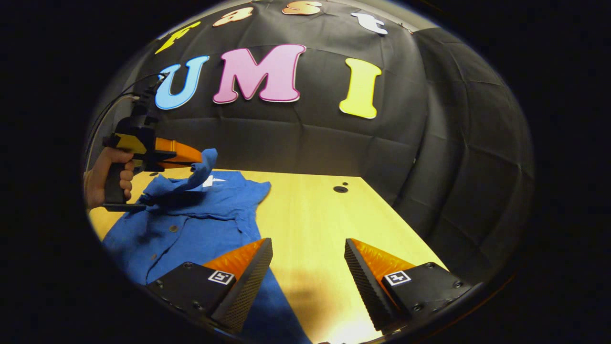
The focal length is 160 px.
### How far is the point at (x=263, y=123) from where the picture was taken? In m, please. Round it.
0.53

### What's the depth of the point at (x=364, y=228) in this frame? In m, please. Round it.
0.32

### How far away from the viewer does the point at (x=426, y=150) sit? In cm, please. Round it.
57

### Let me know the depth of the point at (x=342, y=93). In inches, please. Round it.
19

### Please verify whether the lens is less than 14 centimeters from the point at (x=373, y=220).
nope

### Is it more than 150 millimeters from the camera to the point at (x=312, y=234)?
yep

